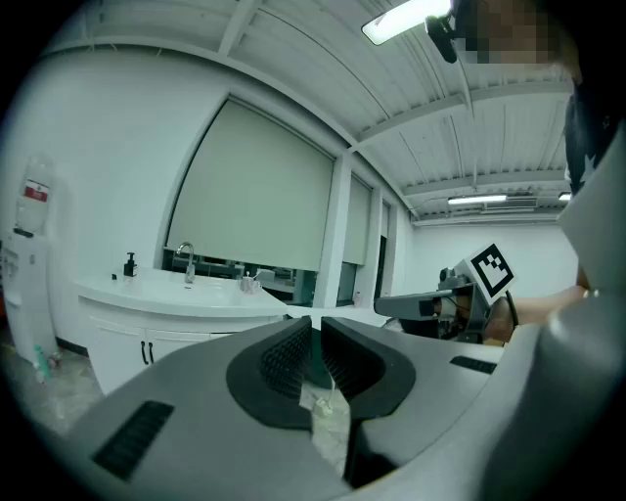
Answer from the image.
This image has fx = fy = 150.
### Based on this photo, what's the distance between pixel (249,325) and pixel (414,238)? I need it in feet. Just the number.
15.5

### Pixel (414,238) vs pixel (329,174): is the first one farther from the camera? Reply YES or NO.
YES.

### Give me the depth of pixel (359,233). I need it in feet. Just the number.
7.9

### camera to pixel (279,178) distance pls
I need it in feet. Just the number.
4.8

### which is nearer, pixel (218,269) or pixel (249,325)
pixel (249,325)

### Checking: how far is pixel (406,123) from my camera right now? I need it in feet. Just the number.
4.3

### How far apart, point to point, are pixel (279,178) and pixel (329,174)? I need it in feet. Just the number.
2.7

